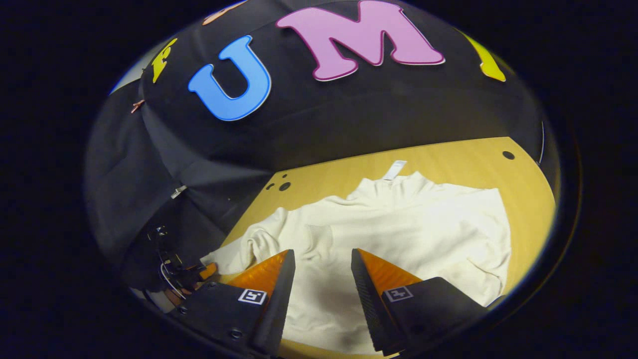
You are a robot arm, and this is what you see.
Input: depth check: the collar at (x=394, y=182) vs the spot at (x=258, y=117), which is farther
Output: spot at (x=258, y=117)
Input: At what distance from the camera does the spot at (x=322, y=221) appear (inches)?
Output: 15.3
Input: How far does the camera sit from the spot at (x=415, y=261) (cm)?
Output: 20.5
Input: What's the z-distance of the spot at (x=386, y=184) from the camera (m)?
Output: 0.410
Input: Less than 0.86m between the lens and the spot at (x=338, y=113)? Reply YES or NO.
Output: YES
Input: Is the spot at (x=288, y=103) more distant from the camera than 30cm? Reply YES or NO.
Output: YES
